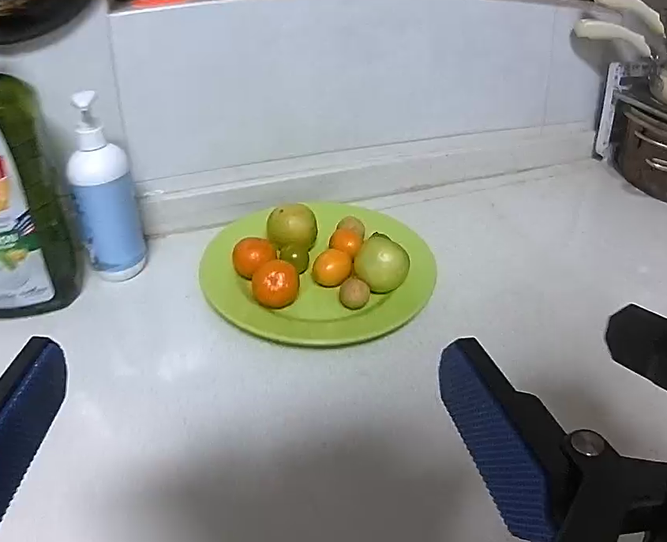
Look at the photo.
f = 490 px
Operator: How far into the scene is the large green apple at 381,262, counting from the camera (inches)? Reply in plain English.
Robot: The large green apple at 381,262 sits about 16.7 inches away.
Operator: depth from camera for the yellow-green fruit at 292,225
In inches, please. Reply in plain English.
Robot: Depth: 18.4 inches.
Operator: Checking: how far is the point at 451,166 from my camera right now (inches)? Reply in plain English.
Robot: About 24.8 inches.
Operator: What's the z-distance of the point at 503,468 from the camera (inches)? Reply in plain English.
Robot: Estimated at 3.4 inches.
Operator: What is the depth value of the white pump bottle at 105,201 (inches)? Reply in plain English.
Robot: 15.6 inches, roughly.
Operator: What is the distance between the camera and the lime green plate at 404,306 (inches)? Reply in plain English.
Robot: 16.4 inches.
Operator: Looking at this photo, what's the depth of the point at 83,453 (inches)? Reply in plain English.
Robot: The camera is 11.5 inches from the point at 83,453.
